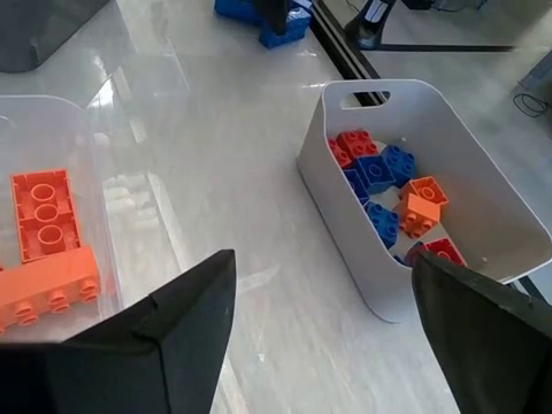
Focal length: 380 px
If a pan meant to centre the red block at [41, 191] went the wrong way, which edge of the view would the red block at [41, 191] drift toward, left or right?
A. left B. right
A
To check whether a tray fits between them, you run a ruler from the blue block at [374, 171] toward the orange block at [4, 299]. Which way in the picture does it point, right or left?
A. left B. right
A
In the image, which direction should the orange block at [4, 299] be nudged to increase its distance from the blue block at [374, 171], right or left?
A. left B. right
A
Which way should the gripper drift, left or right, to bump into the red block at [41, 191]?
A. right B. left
B
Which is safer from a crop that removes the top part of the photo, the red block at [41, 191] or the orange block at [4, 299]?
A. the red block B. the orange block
B
